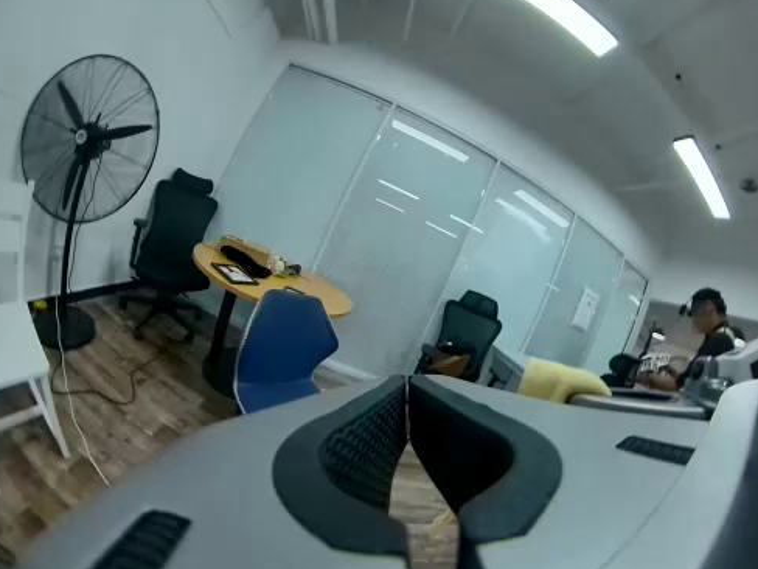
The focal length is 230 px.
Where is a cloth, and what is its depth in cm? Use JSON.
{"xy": [553, 381], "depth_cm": 15.4}
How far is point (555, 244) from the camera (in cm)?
211.9
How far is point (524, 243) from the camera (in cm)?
205.4
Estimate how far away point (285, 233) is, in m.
1.734
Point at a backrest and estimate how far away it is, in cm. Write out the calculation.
Location: (465, 327)
Endpoints: (440, 329), (487, 352)
Size in pixels = sqrt((487 - 440)**2 + (352 - 329)**2) = 52 px
Actual size ~ 42.7 cm
Distance from the camera = focal length * actual size / size in pixels = 230 * 42.7 / 52 = 188.9 cm
